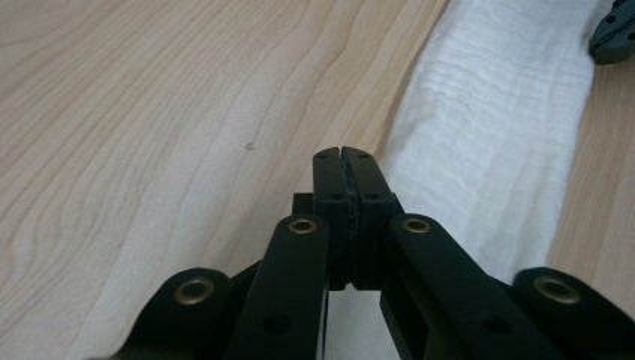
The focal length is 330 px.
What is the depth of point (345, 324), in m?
0.119
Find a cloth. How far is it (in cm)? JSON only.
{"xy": [485, 119], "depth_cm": 15.5}
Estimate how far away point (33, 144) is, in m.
0.131
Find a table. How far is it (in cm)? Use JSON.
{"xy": [150, 113], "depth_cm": 14.1}
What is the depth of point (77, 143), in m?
0.133
